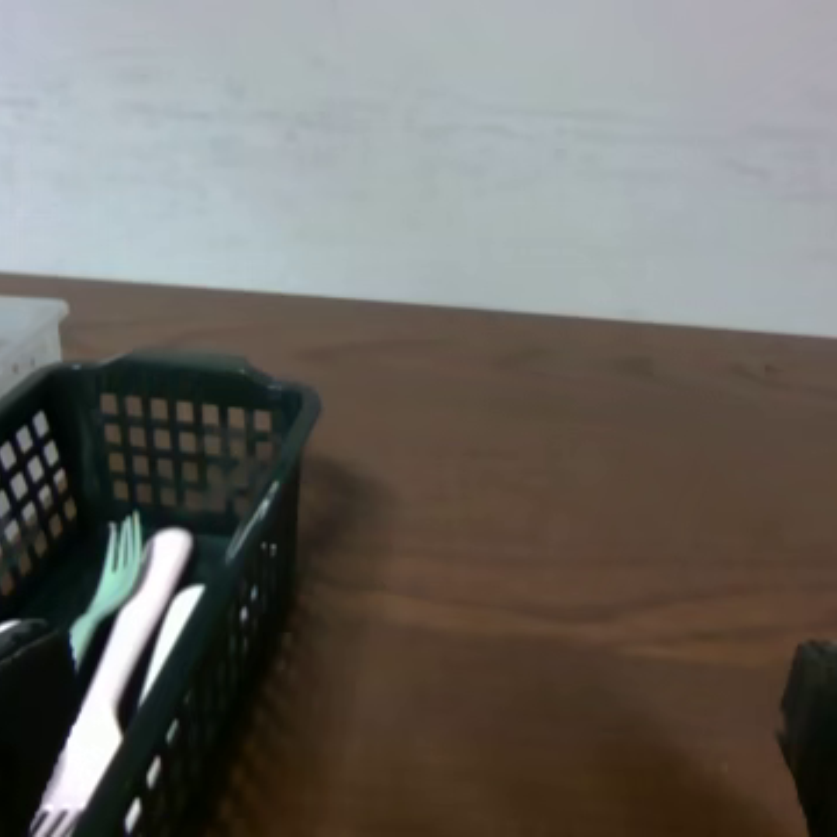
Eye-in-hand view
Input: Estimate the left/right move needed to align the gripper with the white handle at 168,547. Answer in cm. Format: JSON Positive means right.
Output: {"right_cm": -12}
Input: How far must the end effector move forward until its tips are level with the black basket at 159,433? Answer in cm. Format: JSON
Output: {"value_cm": 25}
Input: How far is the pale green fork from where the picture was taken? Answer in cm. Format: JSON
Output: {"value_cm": 34}
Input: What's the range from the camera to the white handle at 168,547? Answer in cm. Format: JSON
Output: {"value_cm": 34}
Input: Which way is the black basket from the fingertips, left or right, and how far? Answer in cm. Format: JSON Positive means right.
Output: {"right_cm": -13}
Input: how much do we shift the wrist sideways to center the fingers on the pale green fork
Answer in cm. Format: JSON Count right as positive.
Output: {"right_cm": -14}
